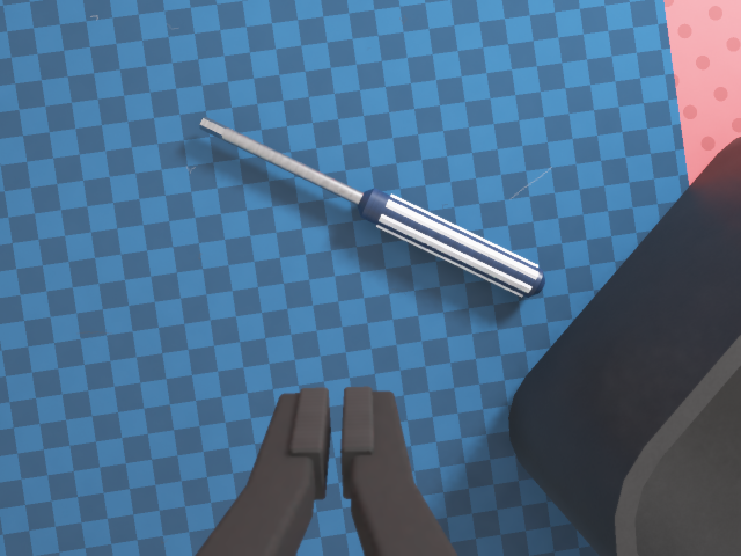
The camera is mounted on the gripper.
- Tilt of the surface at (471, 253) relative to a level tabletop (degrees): 8
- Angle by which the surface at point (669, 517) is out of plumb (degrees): 90
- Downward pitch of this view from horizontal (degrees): 88
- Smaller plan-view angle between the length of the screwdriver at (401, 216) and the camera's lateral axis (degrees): 26
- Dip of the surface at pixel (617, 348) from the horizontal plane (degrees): 90
